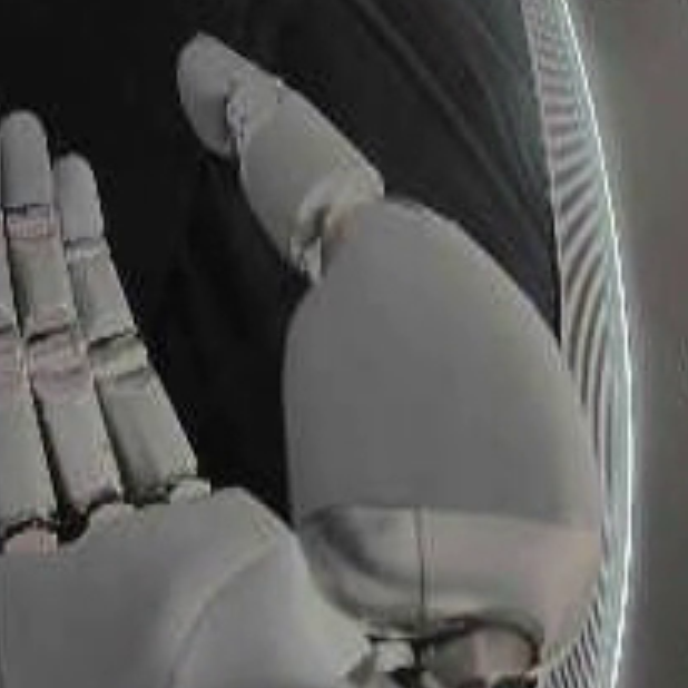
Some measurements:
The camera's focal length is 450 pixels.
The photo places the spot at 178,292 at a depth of 0.58 m.
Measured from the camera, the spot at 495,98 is 1.67 m away.
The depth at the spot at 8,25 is 0.41 m.
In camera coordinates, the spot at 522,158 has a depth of 1.77 m.
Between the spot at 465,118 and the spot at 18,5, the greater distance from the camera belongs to the spot at 465,118.
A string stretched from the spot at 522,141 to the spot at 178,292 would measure 1.68 m.
